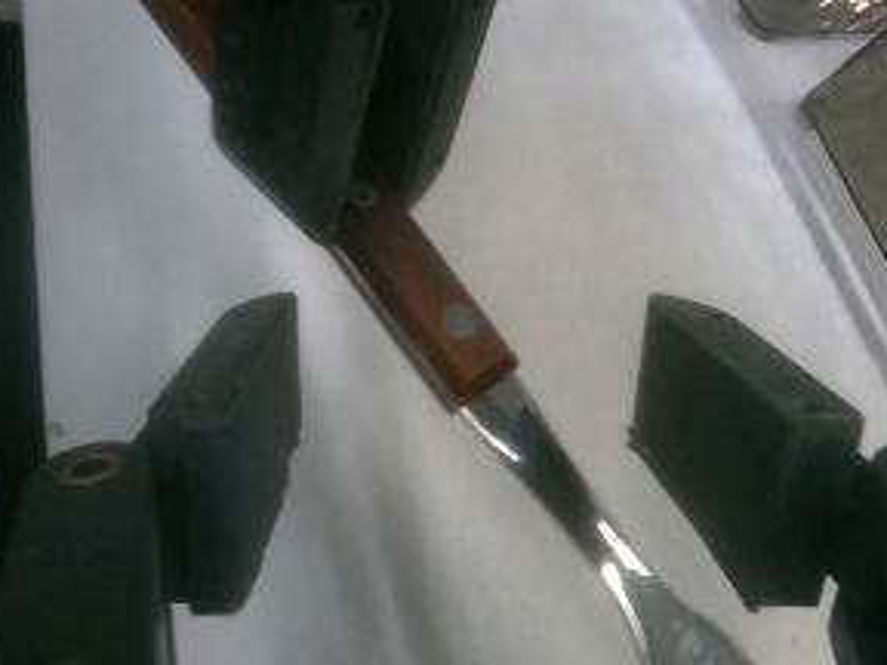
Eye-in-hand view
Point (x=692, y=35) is 0.0 centimeters above the table.
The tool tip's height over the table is 4.7 centimeters.
